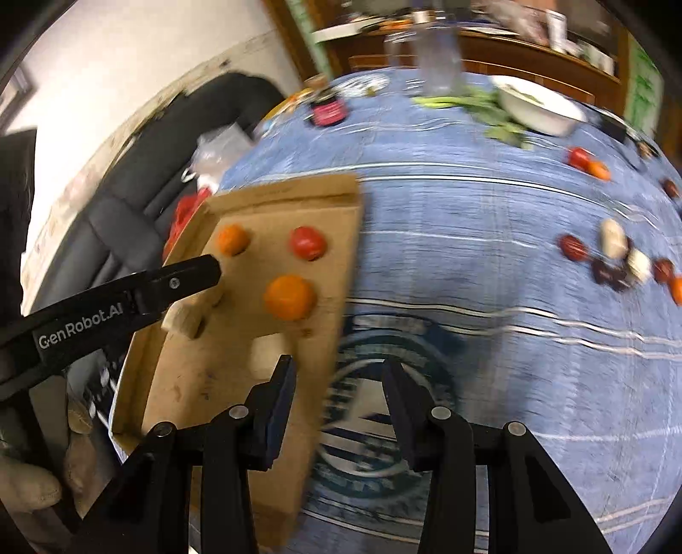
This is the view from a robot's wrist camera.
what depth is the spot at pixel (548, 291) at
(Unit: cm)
15.6
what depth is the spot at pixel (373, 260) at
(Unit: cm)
21.9
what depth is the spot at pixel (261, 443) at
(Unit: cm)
6.5
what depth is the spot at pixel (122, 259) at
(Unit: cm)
74.5
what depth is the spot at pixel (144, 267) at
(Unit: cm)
80.8
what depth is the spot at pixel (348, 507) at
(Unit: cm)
13.2
